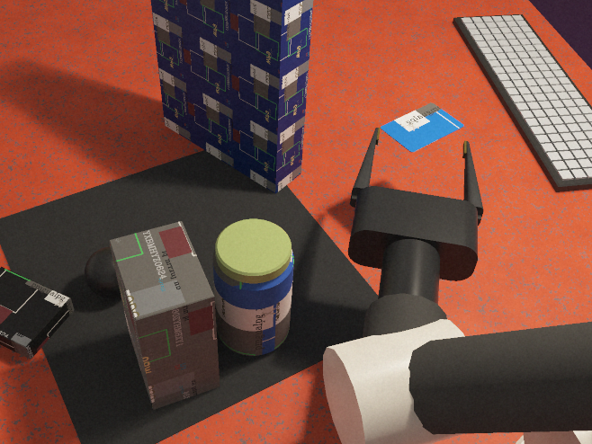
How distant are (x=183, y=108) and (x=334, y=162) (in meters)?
0.218

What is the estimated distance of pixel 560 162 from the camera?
95.9 centimetres

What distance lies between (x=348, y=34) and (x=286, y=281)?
0.650 m

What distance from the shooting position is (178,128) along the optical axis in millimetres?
977

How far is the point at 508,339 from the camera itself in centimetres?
49.0

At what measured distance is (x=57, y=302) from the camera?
748mm

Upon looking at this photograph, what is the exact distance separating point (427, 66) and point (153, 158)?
479mm

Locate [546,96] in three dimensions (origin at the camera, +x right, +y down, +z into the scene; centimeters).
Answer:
(38.4, -19.2, 106.6)

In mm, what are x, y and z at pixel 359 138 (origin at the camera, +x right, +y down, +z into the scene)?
(91, -119, 1000)

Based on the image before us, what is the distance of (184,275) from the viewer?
61.8 cm

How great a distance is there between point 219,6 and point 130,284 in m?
0.346

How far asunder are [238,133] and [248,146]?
20 millimetres

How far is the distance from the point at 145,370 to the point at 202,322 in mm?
74

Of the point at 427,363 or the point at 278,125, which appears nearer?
the point at 427,363

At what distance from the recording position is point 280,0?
712 mm

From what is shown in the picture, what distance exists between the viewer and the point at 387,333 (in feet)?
1.852

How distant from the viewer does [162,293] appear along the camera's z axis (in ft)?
1.978

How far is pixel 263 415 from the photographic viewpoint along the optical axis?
696mm

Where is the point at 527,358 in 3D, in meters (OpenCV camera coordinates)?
(0.155, 0.091, 0.468)
